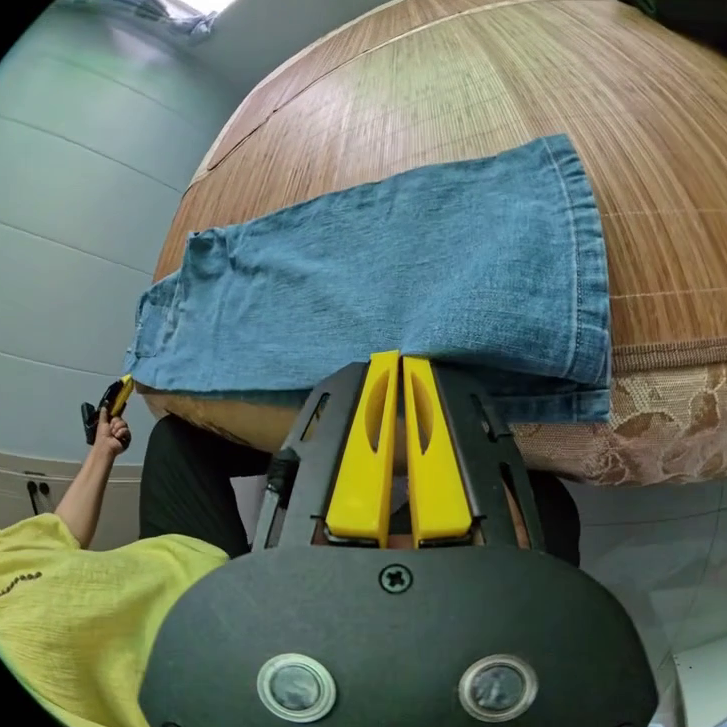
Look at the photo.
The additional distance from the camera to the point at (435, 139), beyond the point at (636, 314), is 12.2 centimetres.
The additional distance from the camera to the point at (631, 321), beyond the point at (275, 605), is 8.3 centimetres.
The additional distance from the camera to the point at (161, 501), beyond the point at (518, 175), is 27.8 centimetres.
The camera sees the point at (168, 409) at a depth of 57.6 centimetres.
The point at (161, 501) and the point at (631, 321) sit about 73.4 centimetres from each other.
